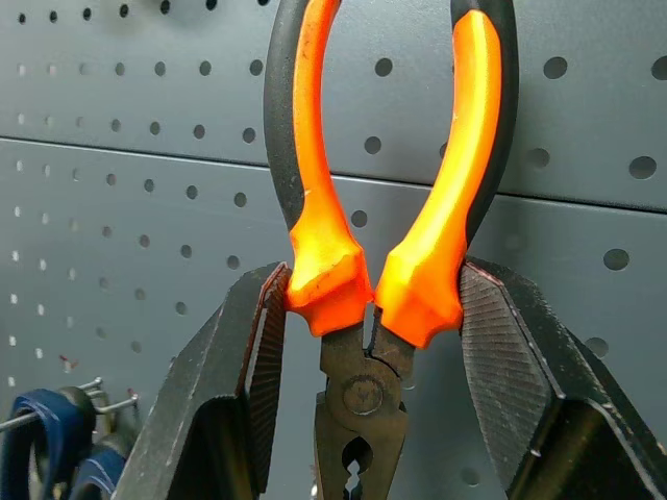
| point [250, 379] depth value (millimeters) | 64 |
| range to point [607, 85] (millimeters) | 126 |
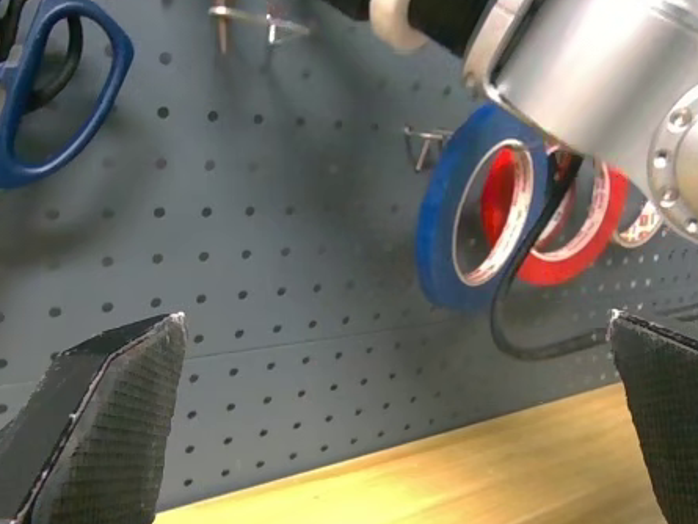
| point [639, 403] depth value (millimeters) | 98 |
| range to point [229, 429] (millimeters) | 402 |
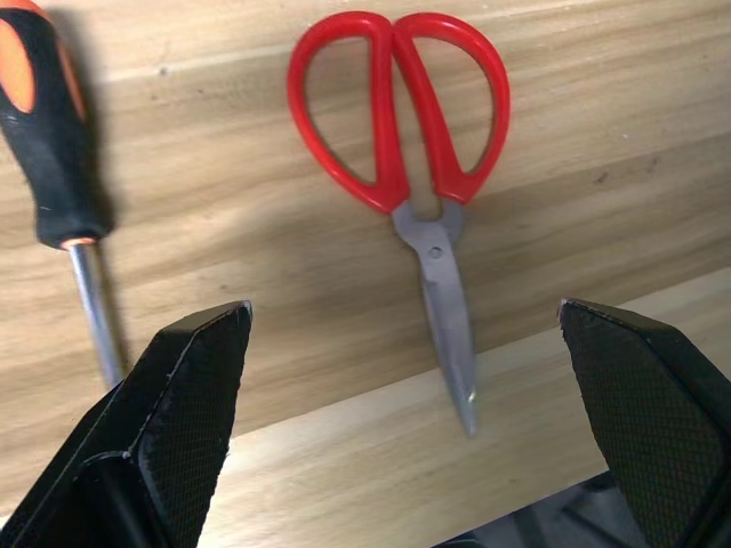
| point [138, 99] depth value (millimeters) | 178 |
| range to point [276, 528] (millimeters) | 157 |
